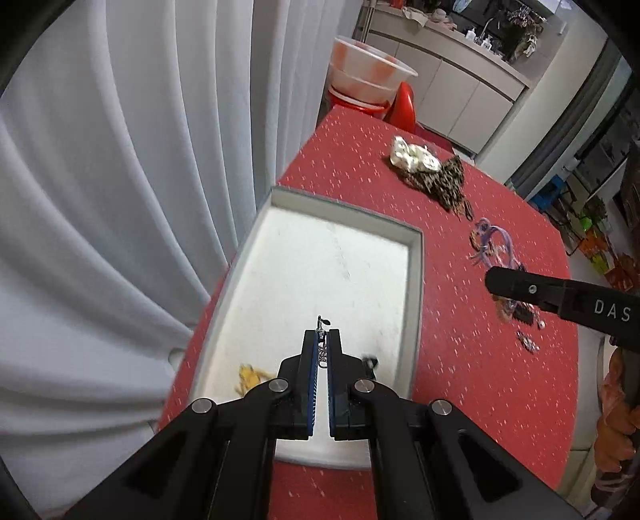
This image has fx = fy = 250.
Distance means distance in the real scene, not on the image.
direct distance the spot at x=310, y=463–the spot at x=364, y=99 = 1273 mm
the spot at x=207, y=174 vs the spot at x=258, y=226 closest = the spot at x=258, y=226
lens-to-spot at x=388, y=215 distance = 354 mm
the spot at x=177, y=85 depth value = 197 mm
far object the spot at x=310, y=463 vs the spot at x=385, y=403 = the spot at x=310, y=463
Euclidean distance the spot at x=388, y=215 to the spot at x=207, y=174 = 337 mm
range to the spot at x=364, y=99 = 942 mm
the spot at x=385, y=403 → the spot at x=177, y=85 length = 361 mm
